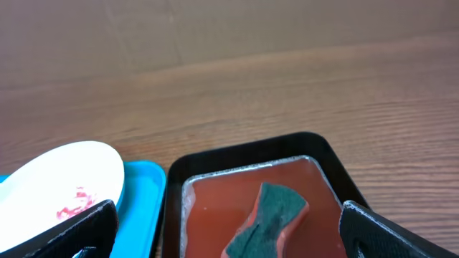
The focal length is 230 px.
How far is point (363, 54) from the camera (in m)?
0.505
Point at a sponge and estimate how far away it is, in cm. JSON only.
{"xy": [281, 207], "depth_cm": 23.3}
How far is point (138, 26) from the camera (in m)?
0.561
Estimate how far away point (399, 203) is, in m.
0.242
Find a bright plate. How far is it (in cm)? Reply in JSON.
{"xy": [72, 178], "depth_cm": 31.9}
